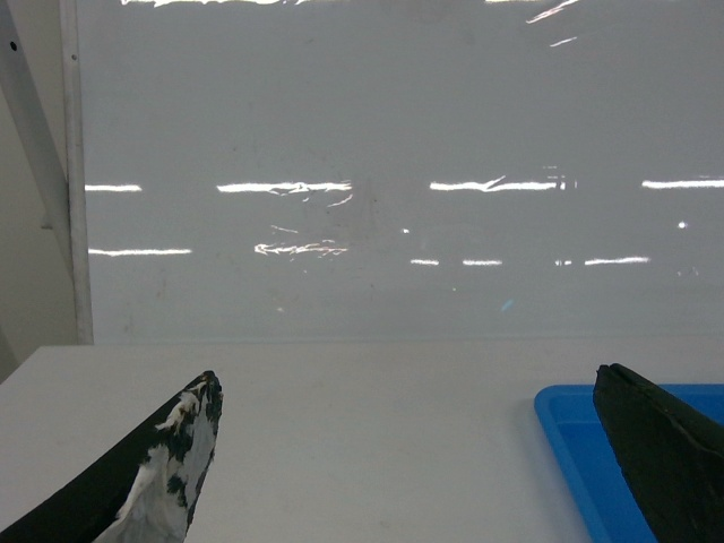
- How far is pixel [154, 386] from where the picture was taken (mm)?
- 520 mm.
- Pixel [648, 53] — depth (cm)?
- 57.1 cm.
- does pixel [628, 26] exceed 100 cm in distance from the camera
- No.
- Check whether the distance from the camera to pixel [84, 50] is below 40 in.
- Yes.
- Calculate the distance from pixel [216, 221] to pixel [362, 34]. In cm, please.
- 29.4 cm.
